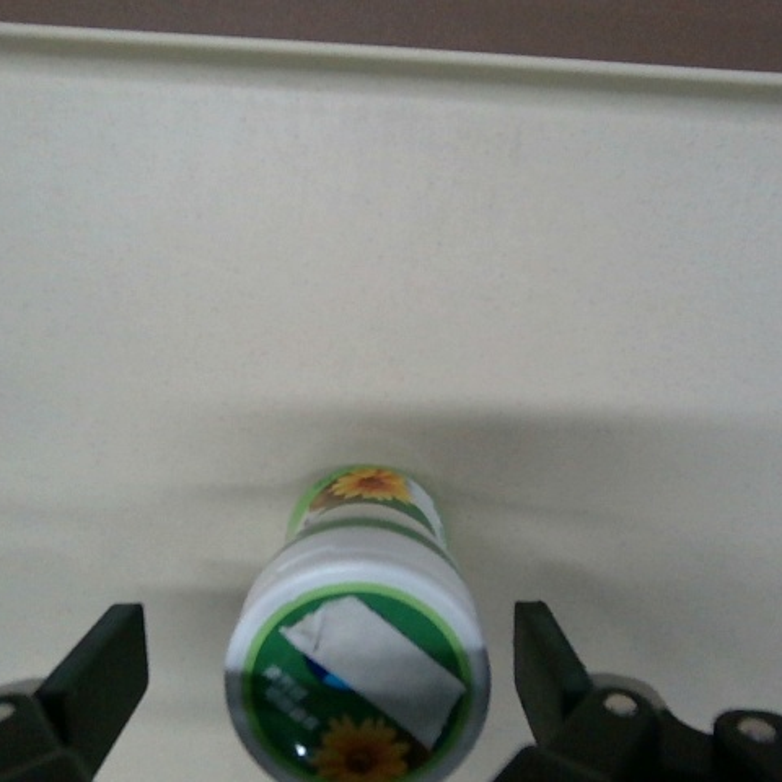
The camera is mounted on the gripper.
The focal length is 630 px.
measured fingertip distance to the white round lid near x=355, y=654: 32 millimeters
